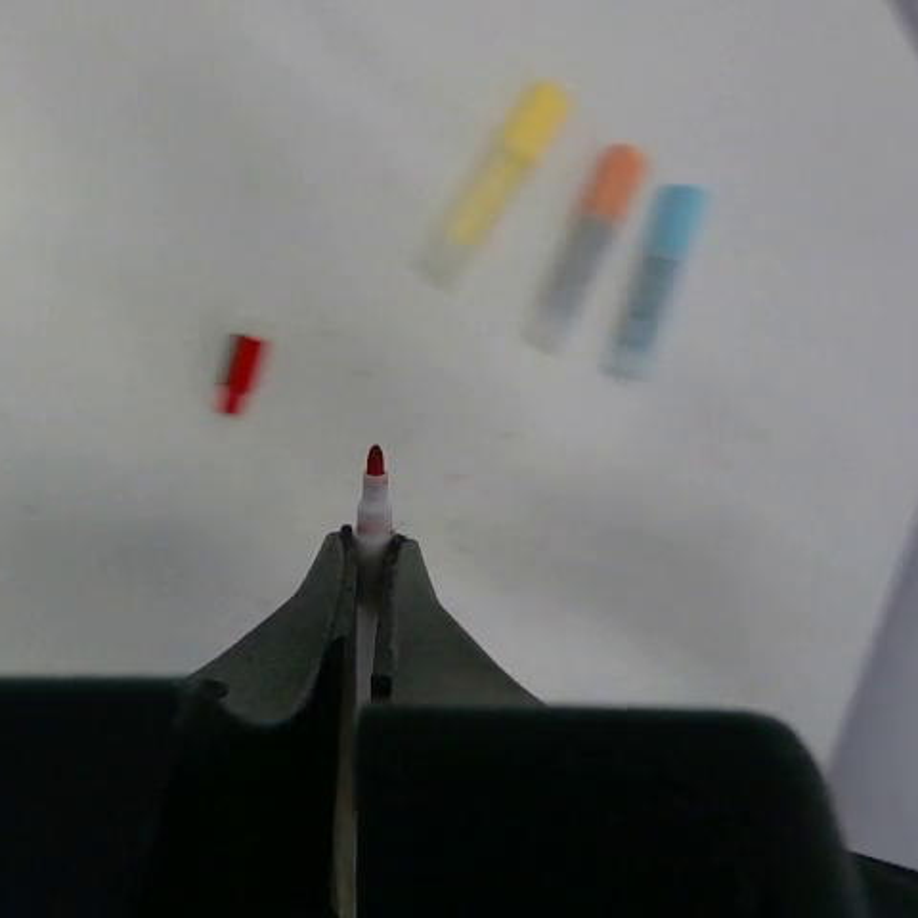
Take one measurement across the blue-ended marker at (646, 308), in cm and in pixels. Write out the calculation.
Physical size ≈ 11.4 cm
Edges: (625, 375), (685, 186)
Size in the image = √((685 - 625)² + (375 - 186)²) = 198 px
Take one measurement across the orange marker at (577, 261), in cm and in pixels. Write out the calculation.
Physical size ≈ 12.0 cm
Edges: (539, 347), (631, 145)
Size in the image = √((631 - 539)² + (347 - 145)²) = 222 px
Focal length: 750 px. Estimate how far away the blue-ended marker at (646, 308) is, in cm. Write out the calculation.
Distance = focal length · physical size / size in the image = 750 · 11.4 / 198 = 43.2 cm
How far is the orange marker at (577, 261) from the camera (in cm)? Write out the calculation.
Distance = focal length · physical size / size in the image = 750 · 12.0 / 222 = 40.5 cm
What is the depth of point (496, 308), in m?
0.396
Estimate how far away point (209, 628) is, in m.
0.340
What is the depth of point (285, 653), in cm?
8.6
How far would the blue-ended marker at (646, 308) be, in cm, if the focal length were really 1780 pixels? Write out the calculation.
Distance = focal length · physical size / size in the image = 1780 · 11.4 / 198 = 102.5 cm
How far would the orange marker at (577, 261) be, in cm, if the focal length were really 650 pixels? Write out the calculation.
Distance = focal length · physical size / size in the image = 650 · 12.0 / 222 = 35.1 cm
